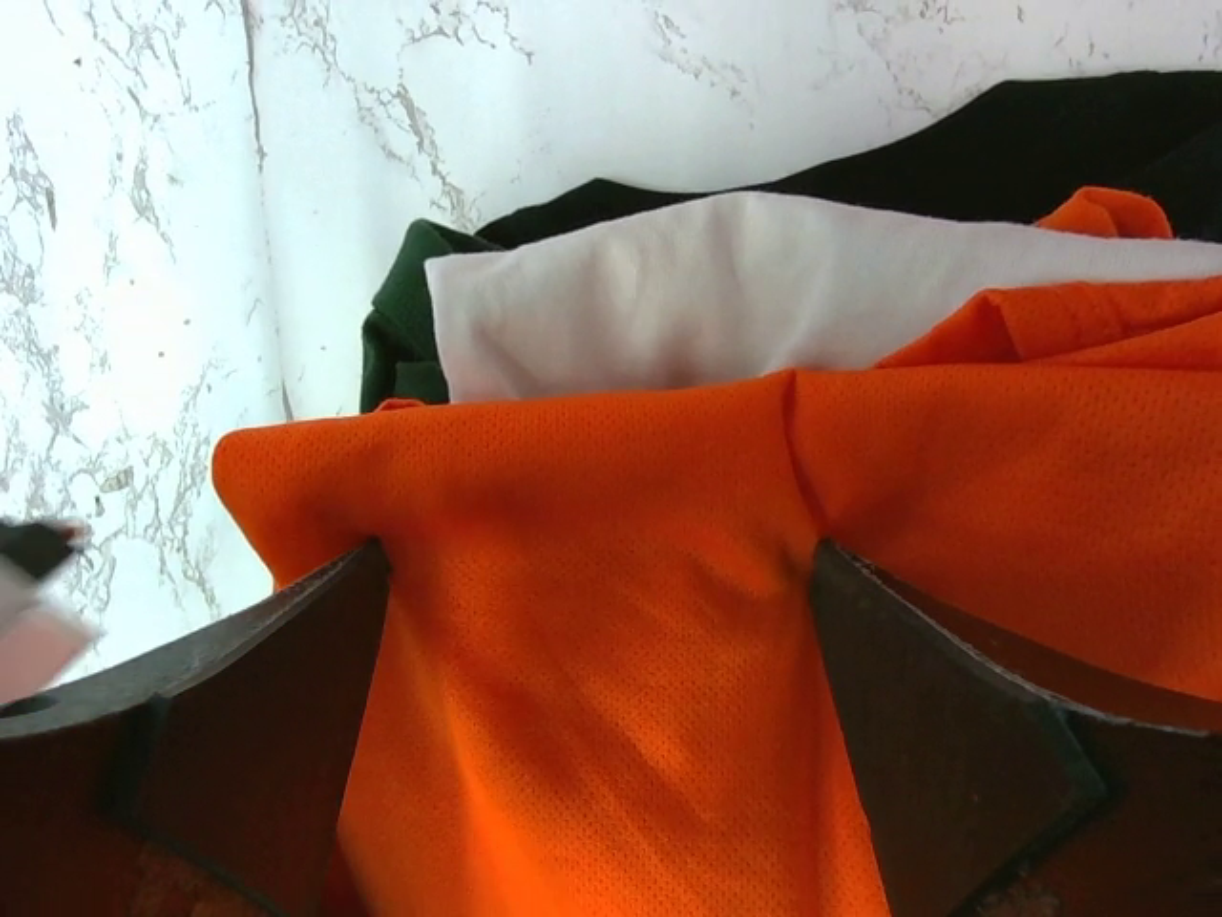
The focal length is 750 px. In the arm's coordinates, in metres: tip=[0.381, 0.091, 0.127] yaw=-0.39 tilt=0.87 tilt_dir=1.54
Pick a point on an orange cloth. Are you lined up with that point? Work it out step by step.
Orange cloth: at (600, 734)
Spot straight below the gripper: (597, 564)
Gap right in the picture ≈ 0.004 m
Gap up in the picture ≈ -0.031 m
Picture right, in the arm's axes = (cos(yaw), sin(yaw)) = (cos(-0.39), sin(-0.39)) = (0.925, -0.380)
Picture up, in the arm's axes = (-sin(yaw), cos(yaw)) = (0.380, 0.925)
Move = gap right × picture right + gap up × picture up = 0.004 × (0.925, -0.380) + (-0.031) × (0.380, 0.925) = (-0.008, -0.030) m
Target = tip + move = (0.381, 0.091) + (-0.008, -0.030) = (0.373, 0.061) m
Length of the move = √((-0.008)² + (-0.030)²) = 0.031 m
Lined up (within 0.02 m)? 0.031 ≥ 0.02, so no
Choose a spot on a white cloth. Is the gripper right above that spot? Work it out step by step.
White cloth: at (749, 285)
Spot straight below the gripper: (597, 564)
Gap right in the picture ≈ 0.027 m
Gap up in the picture ≈ 0.055 m
Picture right, in the arm's axes = (cos(yaw), sin(yaw)) = (cos(-0.39), sin(-0.39)) = (0.925, -0.380)
Picture up, in the arm's axes = (-sin(yaw), cos(yaw)) = (0.380, 0.925)
Move = gap right × picture right + gap up × picture up = 0.027 × (0.925, -0.380) + 0.055 × (0.380, 0.925) = (0.046, 0.041) m
Target = tip + move = (0.381, 0.091) + (0.046, 0.041) = (0.427, 0.132) m
Length of the move = √(0.046² + 0.041²) = 0.062 m
Lined up (within 0.02 m)? 0.062 ≥ 0.02, so no
